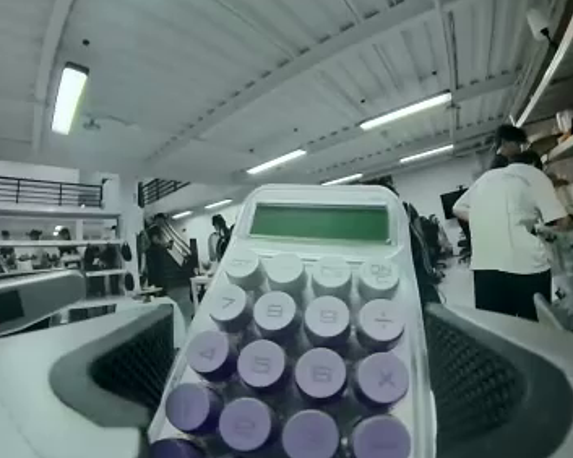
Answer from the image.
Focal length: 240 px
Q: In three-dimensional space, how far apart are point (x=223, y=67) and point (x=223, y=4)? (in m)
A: ~0.76 m.
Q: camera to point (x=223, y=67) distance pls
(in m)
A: ~2.09 m.
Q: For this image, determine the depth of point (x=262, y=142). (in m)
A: ~4.07 m.
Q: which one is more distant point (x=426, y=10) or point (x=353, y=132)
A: Point (x=353, y=132).
